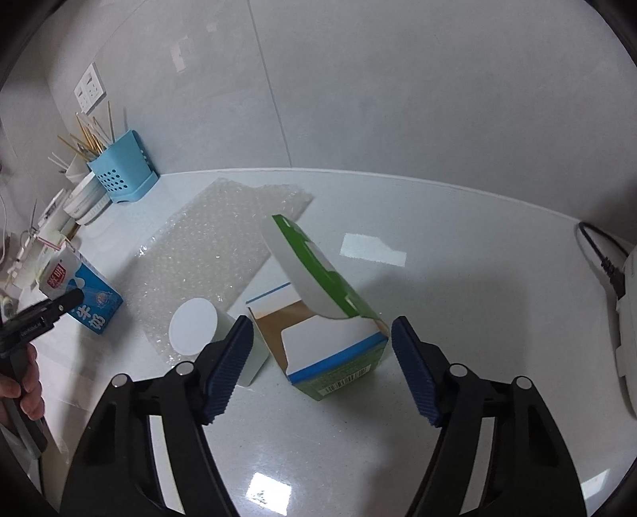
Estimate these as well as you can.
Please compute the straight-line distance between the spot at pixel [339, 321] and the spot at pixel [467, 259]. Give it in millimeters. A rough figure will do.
about 157 millimetres
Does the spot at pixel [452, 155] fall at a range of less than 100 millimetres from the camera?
no
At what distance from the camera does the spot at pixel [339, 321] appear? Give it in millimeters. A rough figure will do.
about 99 millimetres
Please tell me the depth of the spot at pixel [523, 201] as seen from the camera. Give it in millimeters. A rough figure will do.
about 223 millimetres
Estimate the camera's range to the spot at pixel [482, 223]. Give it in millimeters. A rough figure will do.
about 216 millimetres
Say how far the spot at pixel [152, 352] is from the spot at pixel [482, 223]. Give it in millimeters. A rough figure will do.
about 359 millimetres
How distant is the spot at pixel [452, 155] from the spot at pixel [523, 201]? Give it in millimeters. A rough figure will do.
about 114 millimetres
